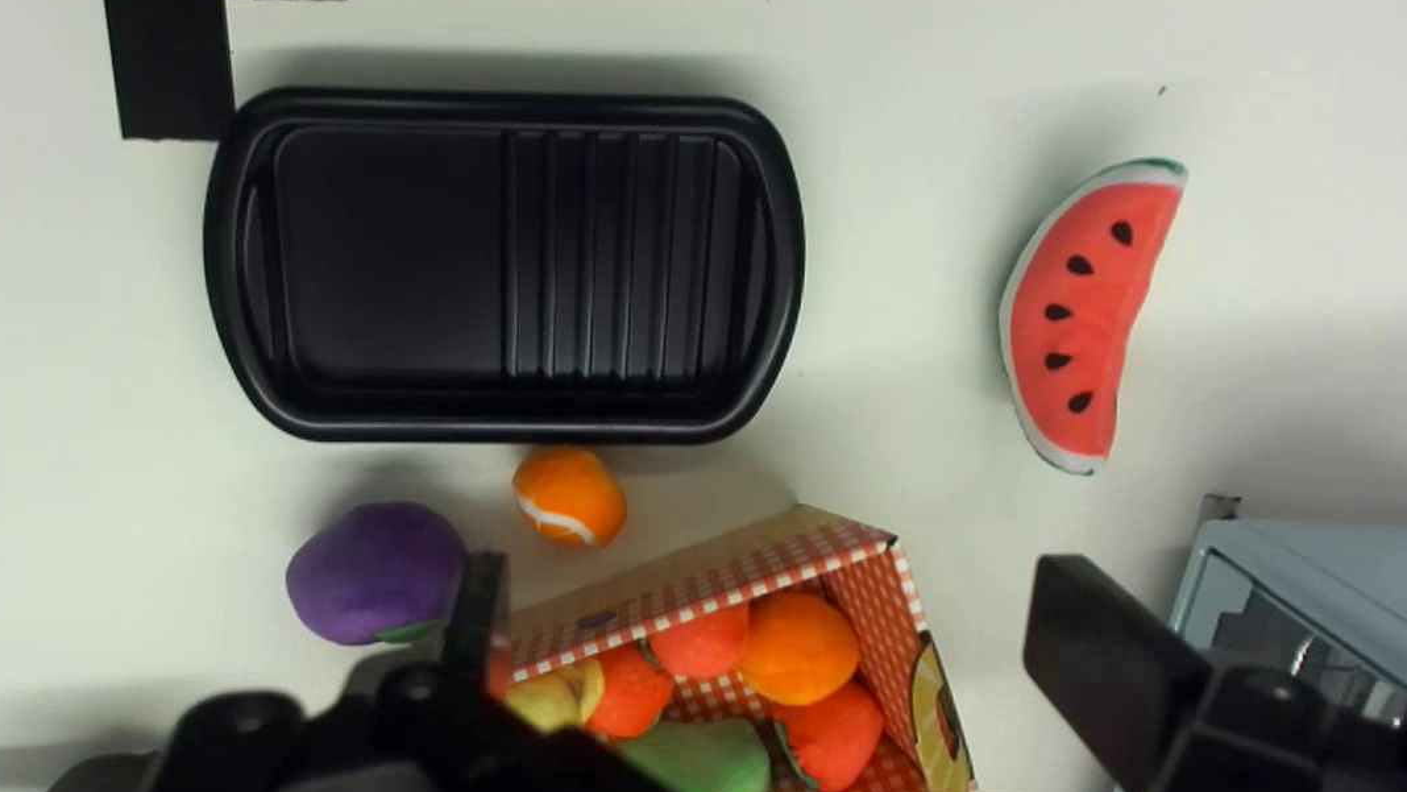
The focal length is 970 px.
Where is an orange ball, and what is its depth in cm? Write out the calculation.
Location: (800, 660)
Edge pixels: (749, 638), (858, 663)
Size in the image = sqrt((858 - 749)^2 + (663 - 638)^2) = 112 px
True size: about 5.5 cm
Distance = focal length * true size / size in the image = 970 * 5.5 / 112 = 47.6 cm
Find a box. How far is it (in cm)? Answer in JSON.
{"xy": [812, 551], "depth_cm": 41.1}
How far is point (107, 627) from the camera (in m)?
0.505
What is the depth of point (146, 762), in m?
0.515
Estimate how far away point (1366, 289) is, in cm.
45.9
